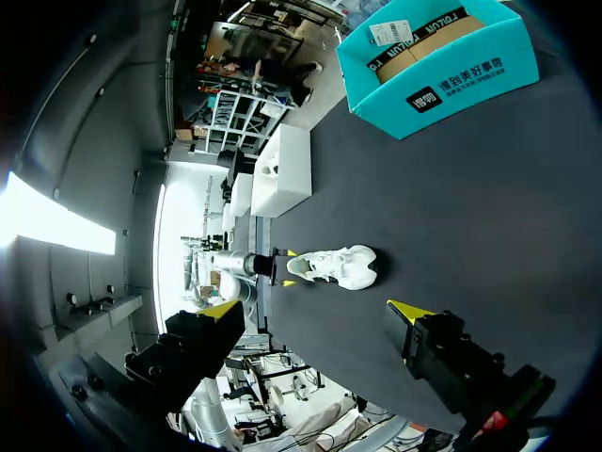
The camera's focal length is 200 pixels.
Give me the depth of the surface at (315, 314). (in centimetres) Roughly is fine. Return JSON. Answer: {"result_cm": 66}
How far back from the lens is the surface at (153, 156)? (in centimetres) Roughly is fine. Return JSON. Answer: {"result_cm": 344}
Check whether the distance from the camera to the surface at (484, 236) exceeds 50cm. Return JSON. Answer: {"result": false}
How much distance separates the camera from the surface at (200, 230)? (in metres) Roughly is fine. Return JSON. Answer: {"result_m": 4.13}
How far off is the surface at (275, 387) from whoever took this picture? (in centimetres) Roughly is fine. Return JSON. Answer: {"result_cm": 208}
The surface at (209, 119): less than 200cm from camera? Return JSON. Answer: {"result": false}
